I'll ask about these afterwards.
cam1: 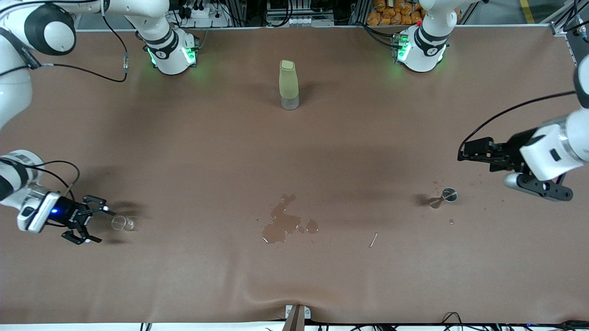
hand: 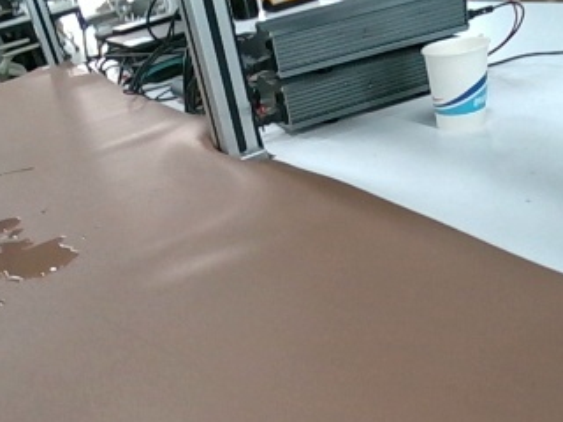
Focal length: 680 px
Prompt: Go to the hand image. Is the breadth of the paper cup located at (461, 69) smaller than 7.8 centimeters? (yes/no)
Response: Yes

